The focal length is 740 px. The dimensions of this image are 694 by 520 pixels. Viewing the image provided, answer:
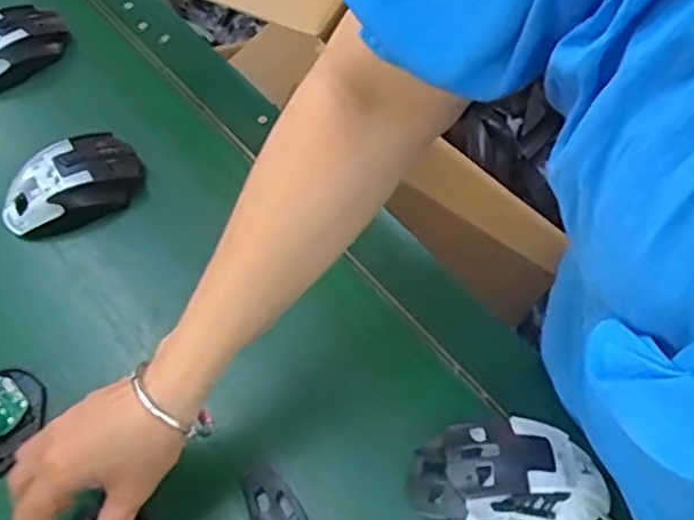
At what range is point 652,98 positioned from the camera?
0.198m

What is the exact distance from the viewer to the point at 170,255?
1.954 ft

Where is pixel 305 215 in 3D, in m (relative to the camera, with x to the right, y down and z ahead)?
(-0.023, -0.025, 0.412)

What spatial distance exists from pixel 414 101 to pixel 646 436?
21.7 cm

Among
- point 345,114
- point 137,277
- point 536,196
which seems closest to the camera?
point 345,114

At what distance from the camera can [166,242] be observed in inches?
23.79

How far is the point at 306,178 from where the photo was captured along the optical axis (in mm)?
406

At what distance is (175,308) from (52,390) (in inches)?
4.08

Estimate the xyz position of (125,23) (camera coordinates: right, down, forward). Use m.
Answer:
(-0.224, -0.239, 0.740)

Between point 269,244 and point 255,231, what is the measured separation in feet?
0.034

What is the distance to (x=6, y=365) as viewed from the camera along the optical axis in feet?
1.807

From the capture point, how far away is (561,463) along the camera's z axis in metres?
0.446

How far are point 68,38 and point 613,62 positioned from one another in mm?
639

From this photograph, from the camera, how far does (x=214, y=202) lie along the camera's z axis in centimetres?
62.0

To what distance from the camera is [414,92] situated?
0.389 metres

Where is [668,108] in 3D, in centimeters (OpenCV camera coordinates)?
(8.6, -4.1, 19.5)

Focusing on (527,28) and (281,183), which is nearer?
(527,28)

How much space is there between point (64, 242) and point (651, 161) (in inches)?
20.51

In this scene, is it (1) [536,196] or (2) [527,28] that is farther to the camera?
(1) [536,196]

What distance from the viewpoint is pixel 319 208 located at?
0.412m

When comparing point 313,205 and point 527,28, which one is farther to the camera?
point 313,205

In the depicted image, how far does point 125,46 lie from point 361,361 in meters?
0.403

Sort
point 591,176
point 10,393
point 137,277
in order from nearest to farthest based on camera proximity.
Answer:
point 591,176 < point 10,393 < point 137,277
